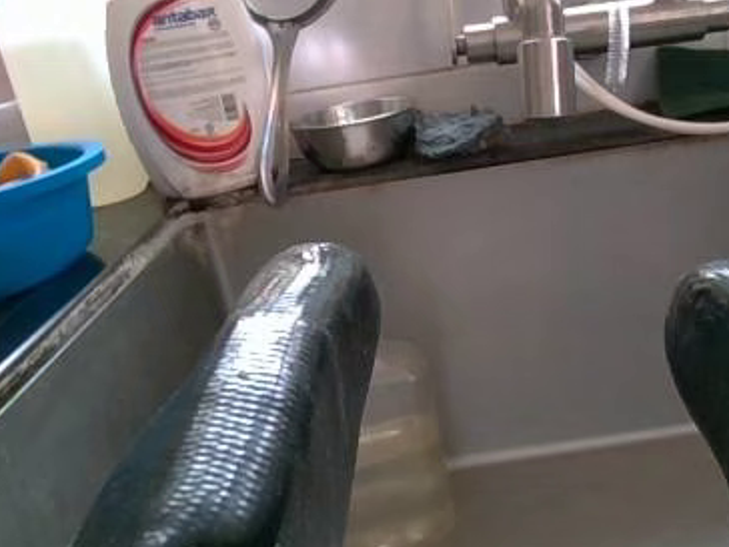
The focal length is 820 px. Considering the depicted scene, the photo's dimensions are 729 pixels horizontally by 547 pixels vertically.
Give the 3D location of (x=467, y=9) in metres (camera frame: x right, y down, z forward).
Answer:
(0.069, -0.178, 0.527)

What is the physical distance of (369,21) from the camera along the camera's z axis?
0.540m

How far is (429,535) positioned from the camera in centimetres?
52.8

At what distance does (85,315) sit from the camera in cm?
39.1

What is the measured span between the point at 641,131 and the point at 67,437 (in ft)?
1.179

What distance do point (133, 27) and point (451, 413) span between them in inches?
12.92

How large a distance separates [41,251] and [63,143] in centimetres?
10.6

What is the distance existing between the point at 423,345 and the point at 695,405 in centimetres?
46.4

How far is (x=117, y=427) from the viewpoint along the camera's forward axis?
0.394 metres

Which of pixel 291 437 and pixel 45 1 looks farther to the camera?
pixel 45 1

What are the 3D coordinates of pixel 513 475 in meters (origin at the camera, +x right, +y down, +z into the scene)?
(0.106, 0.143, 0.568)

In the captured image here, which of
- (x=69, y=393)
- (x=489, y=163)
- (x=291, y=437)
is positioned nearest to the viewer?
(x=291, y=437)

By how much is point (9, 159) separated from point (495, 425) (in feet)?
1.159

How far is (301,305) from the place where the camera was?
8.0cm

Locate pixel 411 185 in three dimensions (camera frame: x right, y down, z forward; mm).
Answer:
(31, -57, 515)

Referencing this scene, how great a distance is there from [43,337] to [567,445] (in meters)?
0.367

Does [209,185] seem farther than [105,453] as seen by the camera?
Yes

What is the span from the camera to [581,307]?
0.535 m

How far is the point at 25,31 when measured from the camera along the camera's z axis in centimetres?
52.4

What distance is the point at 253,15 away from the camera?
52.3cm

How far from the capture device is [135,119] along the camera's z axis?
0.518 metres

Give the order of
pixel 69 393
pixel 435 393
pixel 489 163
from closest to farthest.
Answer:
pixel 69 393 → pixel 489 163 → pixel 435 393

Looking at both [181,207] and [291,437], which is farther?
[181,207]
